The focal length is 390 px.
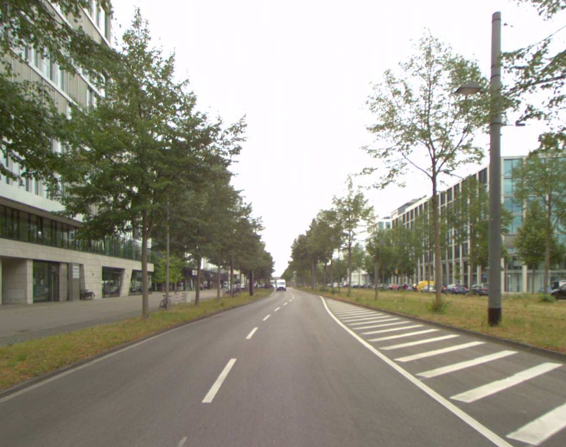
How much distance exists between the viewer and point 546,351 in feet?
24.8

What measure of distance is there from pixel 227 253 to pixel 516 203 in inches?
917

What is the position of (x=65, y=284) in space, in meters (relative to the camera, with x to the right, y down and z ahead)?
(-19.20, 5.39, 33.21)

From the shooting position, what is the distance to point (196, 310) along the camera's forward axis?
72.5 feet

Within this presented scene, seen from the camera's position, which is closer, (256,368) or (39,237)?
(256,368)

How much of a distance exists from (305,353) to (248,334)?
395cm

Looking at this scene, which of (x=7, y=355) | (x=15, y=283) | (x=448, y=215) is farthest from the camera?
(x=448, y=215)

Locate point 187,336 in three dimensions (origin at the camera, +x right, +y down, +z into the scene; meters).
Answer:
(-3.13, 3.65, 12.03)

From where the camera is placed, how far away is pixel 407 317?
50.5 feet

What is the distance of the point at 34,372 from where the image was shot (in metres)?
6.60

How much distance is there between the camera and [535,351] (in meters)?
7.76

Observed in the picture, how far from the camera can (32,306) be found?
2592 cm

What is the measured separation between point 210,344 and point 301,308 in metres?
14.5

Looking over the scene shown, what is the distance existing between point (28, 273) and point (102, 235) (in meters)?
17.8

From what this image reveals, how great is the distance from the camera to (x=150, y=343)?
10.8 metres

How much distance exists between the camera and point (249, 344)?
10247 mm

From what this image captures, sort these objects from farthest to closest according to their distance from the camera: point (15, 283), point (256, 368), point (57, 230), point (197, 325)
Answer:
1. point (57, 230)
2. point (15, 283)
3. point (197, 325)
4. point (256, 368)

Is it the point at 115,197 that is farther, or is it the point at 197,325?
the point at 197,325

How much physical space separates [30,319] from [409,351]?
714 inches

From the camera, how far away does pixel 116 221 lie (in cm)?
1467

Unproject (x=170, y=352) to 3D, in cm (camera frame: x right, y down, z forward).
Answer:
(-281, 321, 921)

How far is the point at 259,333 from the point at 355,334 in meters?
3.19

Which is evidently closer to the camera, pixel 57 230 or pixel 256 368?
pixel 256 368
